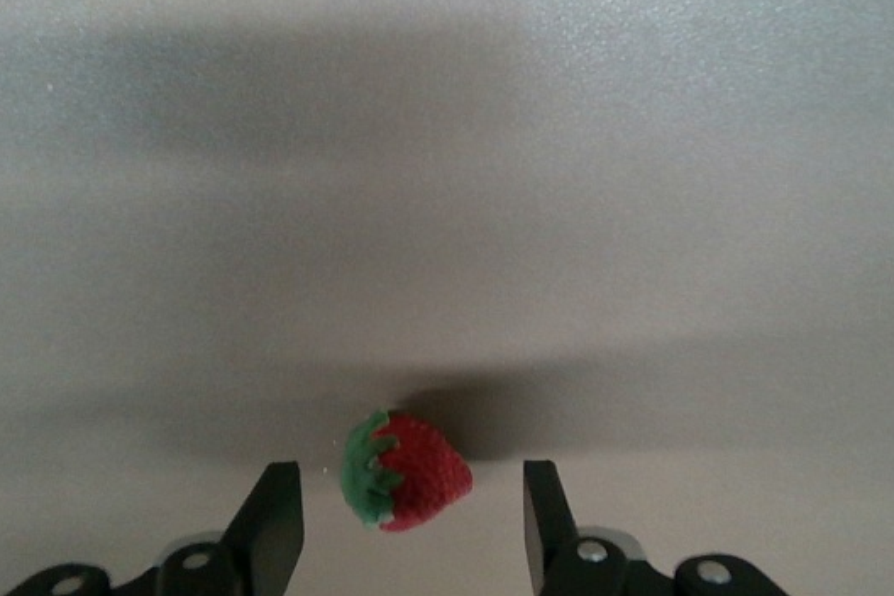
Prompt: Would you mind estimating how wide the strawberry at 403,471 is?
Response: 29 mm

